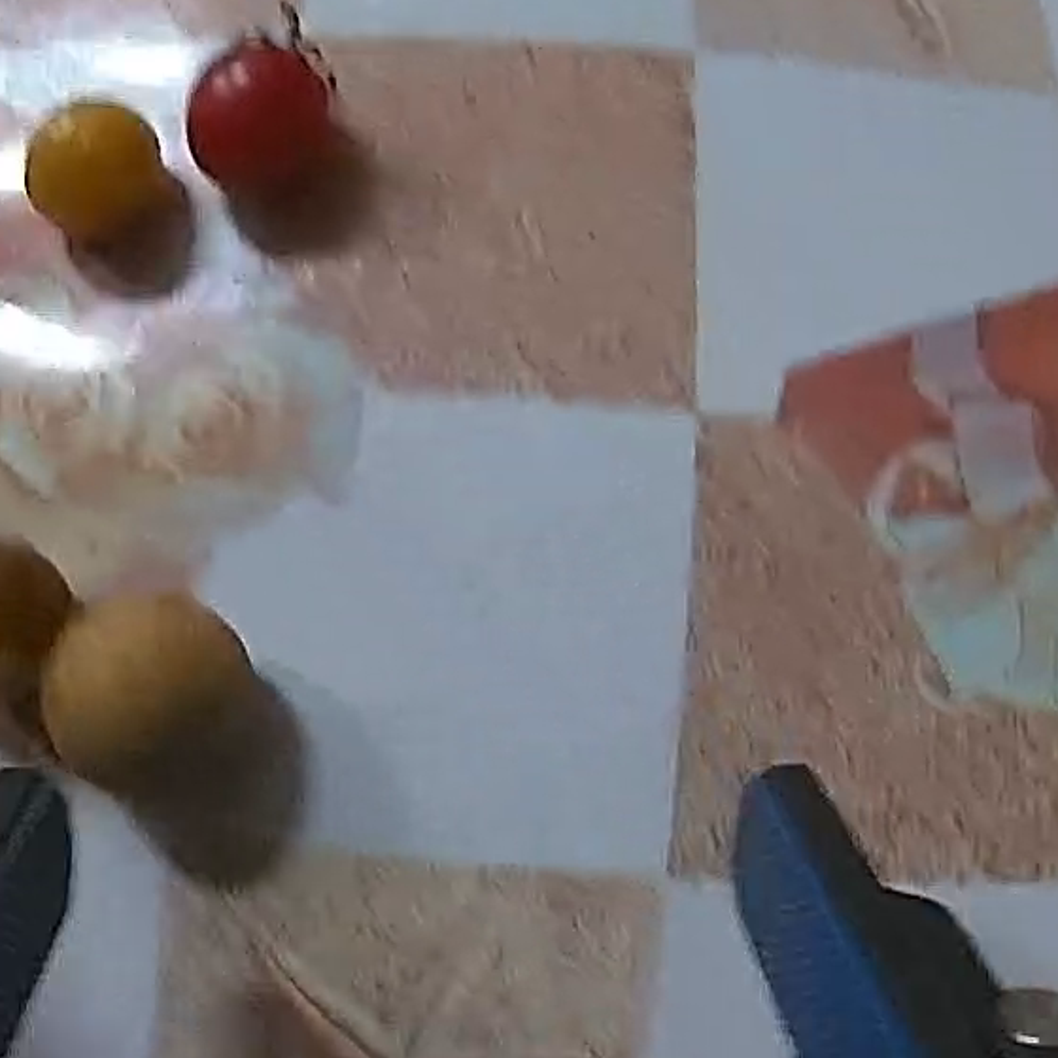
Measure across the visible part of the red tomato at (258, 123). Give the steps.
Physical span ≈ 2.3 cm
Endpoints: (202, 170), (320, 73)
Span in pixels = √((320 - 202)² + (170 - 73)²) = 153 px
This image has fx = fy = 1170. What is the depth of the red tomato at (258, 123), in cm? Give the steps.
Distance = focal length · physical span / span in pixels = 1170 · 2.3 / 153 = 17.6 cm
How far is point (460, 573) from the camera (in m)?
0.158
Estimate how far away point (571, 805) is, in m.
0.148
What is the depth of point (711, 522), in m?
0.156
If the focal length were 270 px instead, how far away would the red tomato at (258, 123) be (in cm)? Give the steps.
Distance = focal length · physical span / span in pixels = 270 · 2.3 / 153 = 4.1 cm
